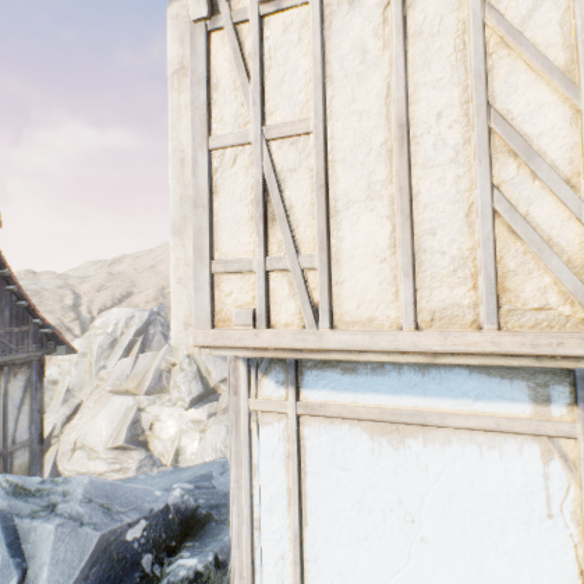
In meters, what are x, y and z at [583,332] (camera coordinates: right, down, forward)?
(1.51, 0.20, 2.33)

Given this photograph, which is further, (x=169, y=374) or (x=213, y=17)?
(x=169, y=374)

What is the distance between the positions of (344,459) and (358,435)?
0.22m

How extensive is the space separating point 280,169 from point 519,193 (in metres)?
1.48

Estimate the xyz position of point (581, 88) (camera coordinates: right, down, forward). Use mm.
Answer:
(1535, -1081, 2311)

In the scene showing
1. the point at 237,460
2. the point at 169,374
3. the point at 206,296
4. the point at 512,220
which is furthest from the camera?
the point at 169,374

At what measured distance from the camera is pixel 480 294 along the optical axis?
8.39 feet

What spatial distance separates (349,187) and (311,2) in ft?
4.21

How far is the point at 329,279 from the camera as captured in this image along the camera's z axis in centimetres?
287

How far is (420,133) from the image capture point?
8.75 ft

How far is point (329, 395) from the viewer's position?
11.6 feet

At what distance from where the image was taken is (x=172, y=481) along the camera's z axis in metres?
10.1

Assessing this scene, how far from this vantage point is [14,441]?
1013cm

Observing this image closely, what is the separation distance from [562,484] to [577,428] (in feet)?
1.26

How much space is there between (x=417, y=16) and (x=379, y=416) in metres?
2.70

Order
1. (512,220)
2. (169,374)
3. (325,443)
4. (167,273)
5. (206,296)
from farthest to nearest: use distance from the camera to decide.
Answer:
(167,273), (169,374), (325,443), (206,296), (512,220)

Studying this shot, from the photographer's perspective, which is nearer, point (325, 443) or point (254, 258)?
point (254, 258)

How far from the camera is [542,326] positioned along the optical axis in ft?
8.01

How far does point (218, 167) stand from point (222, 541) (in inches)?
268

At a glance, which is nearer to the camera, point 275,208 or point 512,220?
point 512,220

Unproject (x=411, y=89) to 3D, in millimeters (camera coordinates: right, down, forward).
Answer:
(738, -1247, 2680)

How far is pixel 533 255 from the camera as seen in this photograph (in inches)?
96.5

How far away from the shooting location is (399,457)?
333cm
